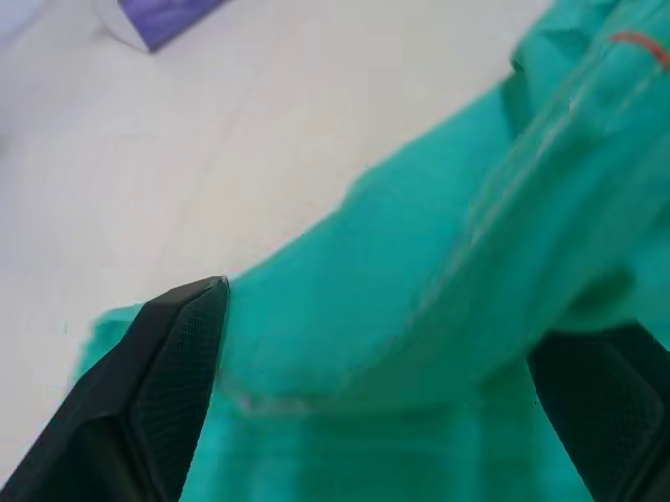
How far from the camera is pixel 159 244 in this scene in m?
0.214

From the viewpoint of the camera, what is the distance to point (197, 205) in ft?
0.738

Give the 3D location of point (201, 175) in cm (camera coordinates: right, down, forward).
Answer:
(-7.8, -4.6, 24.1)

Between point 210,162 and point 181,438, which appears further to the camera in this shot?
point 210,162

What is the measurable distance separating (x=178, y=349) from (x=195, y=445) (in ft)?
0.066

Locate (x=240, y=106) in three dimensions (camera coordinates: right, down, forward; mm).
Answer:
(-64, -100, 277)

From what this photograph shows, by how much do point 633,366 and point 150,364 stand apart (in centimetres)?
7.3

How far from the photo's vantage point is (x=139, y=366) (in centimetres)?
6.2

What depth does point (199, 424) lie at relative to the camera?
80 millimetres

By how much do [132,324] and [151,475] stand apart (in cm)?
2.5

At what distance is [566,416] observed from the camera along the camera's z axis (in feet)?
0.252

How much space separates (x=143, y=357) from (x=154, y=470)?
0.67 inches

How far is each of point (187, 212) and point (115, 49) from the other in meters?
0.283

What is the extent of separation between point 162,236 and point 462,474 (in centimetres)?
18.6

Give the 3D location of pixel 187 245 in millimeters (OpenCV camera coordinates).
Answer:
(-74, -5, 207)

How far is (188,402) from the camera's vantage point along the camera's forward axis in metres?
0.075

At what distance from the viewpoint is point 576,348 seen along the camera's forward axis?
0.238 feet

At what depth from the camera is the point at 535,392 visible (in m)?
0.079

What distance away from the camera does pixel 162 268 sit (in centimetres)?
20.2

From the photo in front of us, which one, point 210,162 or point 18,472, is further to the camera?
point 210,162
